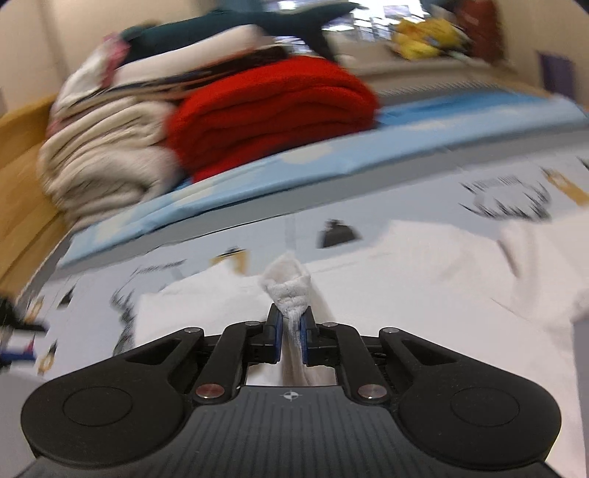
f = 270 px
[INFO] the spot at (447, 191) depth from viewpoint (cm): 40
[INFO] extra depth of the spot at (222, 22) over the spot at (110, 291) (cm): 19
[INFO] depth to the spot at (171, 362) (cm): 7
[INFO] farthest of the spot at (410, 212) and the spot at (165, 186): spot at (165, 186)
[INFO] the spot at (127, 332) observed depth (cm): 35
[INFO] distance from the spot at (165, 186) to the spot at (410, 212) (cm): 66
